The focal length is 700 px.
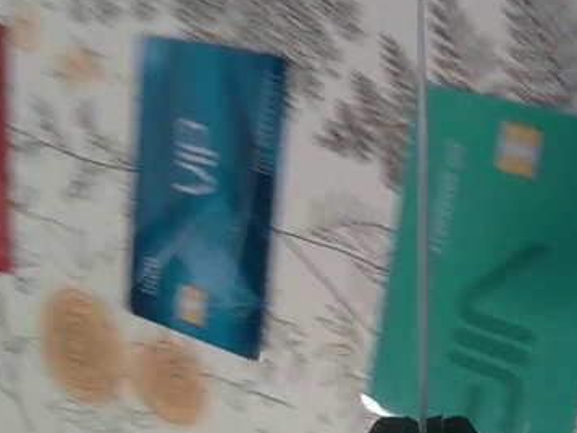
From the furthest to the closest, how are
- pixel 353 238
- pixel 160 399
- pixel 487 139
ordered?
pixel 160 399 > pixel 353 238 > pixel 487 139

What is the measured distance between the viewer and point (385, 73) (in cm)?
16.6

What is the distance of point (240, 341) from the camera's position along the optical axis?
20.6 centimetres

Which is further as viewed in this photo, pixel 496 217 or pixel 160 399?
pixel 160 399

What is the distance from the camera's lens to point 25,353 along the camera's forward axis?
0.874 ft

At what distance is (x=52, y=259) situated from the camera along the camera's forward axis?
25.0 centimetres

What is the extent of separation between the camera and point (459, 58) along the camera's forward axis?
154mm

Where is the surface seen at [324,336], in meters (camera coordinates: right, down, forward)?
(0.010, 0.032, 0.189)

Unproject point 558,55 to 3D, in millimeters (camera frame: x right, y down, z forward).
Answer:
(58, -35, 140)

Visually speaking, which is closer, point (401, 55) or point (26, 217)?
point (401, 55)

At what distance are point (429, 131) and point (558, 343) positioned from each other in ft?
0.188

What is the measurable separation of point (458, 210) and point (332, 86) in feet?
0.149

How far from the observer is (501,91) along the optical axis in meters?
0.149

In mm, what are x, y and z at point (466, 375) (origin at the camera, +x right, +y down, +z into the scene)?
(43, 39, 165)

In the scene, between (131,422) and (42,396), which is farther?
(42,396)

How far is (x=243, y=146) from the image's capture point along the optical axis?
0.194 metres

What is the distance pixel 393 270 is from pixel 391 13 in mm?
63

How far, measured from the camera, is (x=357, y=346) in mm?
183

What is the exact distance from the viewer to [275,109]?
18.6cm

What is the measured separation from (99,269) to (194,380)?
4.9 cm

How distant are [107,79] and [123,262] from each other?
0.056m

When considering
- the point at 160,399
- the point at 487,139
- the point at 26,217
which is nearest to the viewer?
the point at 487,139

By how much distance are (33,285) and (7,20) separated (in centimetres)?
8.9
